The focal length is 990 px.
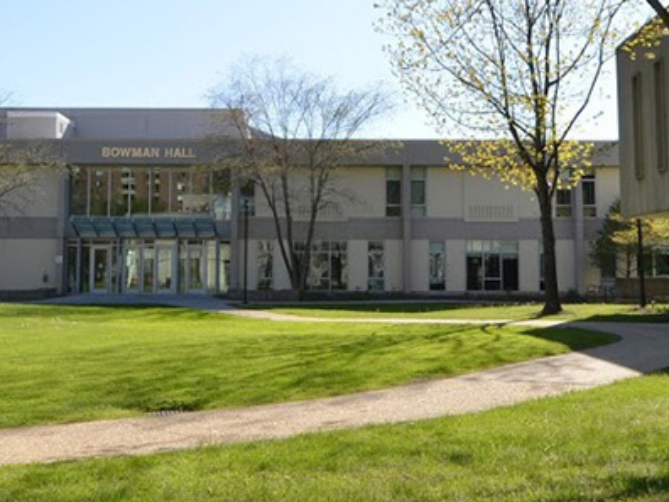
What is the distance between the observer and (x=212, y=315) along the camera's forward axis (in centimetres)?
2756

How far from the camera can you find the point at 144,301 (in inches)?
1495

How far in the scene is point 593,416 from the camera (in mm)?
7259

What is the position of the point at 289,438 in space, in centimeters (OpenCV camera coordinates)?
(-30, 126, 665)

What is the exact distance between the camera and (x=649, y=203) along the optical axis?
25.4 metres

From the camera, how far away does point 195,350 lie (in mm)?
14401

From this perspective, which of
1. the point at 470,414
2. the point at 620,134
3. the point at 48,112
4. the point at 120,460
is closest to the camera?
the point at 120,460

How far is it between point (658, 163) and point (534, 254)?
20.0m

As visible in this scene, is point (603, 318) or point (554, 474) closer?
point (554, 474)

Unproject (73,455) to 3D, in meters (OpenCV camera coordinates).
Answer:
(-1.62, 1.27, 6.14)

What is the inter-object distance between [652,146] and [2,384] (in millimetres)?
19051

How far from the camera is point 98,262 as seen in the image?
44523 mm

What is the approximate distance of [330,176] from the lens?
43750mm

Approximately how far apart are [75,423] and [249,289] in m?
35.7

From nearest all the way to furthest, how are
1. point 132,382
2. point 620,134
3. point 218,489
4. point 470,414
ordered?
point 218,489, point 470,414, point 132,382, point 620,134

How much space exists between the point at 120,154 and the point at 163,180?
2.21 metres

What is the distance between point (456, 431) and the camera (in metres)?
6.71

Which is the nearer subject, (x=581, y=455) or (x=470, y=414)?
(x=581, y=455)

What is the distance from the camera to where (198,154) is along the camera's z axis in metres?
43.9

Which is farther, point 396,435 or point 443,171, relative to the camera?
point 443,171

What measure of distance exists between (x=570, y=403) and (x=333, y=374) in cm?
347

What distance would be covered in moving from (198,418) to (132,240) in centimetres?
3747

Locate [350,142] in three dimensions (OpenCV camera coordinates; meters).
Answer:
(0.63, -4.21, 38.63)
